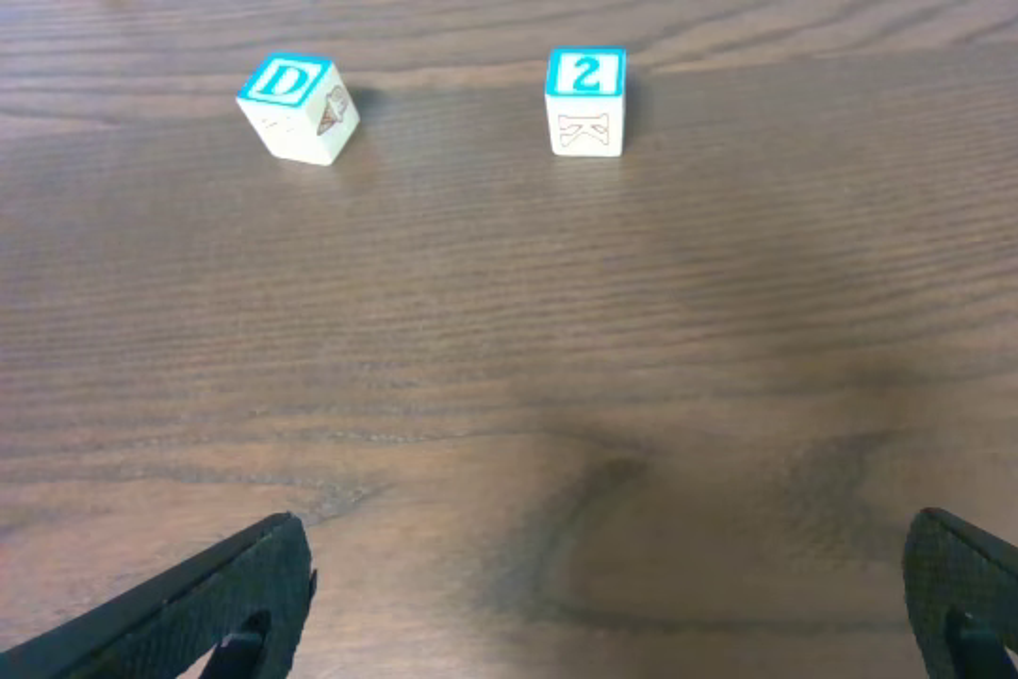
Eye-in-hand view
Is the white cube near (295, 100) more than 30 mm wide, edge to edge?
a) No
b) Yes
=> b)
